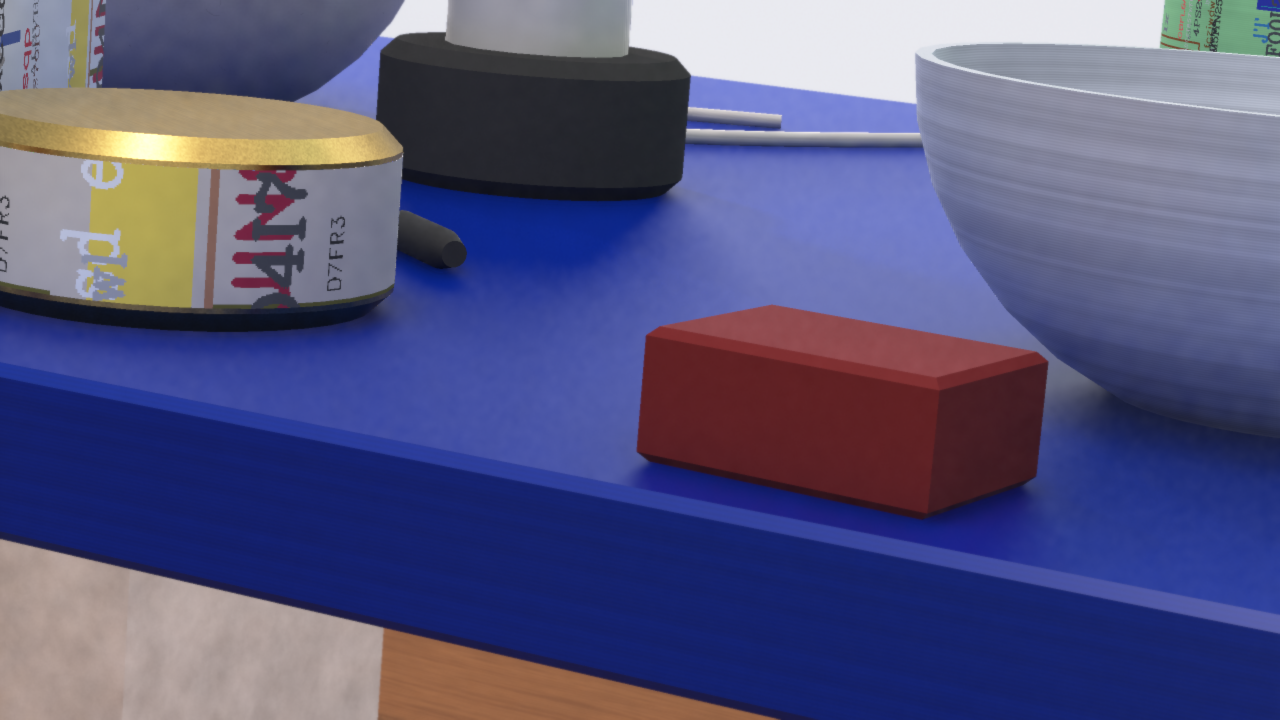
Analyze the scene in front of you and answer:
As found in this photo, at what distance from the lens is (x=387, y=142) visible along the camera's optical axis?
1.855ft

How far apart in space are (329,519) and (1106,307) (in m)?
0.136

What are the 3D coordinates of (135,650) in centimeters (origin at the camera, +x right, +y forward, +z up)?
(-37.5, 223.8, -21.6)

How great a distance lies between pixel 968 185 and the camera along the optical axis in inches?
20.53

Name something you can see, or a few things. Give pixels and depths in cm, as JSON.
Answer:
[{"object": "plug", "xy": [429, 242], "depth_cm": 62.9}]

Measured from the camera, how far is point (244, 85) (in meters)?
0.864

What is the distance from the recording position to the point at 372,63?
108.7cm

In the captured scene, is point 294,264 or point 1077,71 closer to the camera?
point 294,264

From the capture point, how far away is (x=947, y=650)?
0.422 metres

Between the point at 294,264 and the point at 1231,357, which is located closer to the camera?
the point at 1231,357

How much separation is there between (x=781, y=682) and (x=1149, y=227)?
0.107 meters

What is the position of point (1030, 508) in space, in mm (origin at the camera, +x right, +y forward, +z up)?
(59, 452, -22)

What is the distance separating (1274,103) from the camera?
61.3cm

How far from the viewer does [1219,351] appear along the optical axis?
499mm

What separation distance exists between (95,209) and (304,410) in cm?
7.5

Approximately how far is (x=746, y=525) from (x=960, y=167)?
0.368 ft

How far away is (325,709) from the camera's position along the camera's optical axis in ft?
8.161

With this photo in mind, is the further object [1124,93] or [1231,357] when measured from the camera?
[1124,93]
